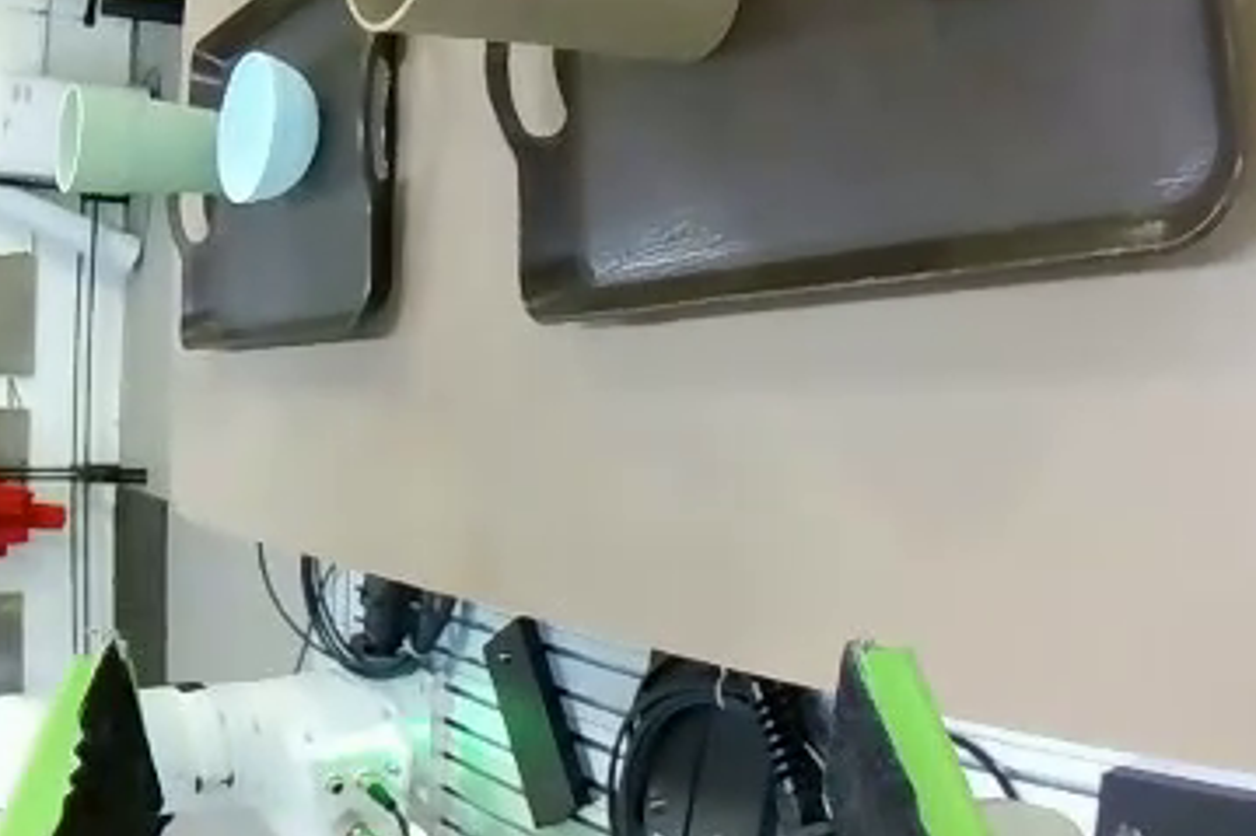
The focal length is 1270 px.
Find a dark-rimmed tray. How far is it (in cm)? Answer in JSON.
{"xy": [1009, 113], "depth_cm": 42.6}
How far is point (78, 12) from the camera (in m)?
4.419
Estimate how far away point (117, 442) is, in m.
4.566
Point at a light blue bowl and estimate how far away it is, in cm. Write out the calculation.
Location: (271, 117)
Endpoints: (269, 54), (269, 201)
Size in the image = 201 - 54 = 147 px
Actual size ≈ 10.6 cm
Distance from the camera = focal length · actual size / size in the image = 1270 · 10.6 / 147 = 91.6 cm
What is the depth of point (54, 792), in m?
0.112
